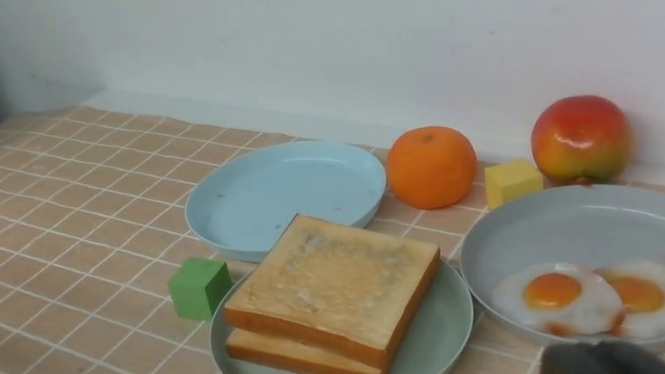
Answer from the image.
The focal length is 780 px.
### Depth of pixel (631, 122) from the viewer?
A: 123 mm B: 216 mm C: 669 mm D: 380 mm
C

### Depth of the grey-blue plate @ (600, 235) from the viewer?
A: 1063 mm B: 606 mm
B

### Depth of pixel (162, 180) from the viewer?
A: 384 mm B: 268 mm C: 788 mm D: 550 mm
C

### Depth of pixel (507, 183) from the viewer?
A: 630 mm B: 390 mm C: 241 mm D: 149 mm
A

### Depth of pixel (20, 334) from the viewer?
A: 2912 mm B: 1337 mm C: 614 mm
C

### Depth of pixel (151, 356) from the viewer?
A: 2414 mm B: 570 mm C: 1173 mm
B

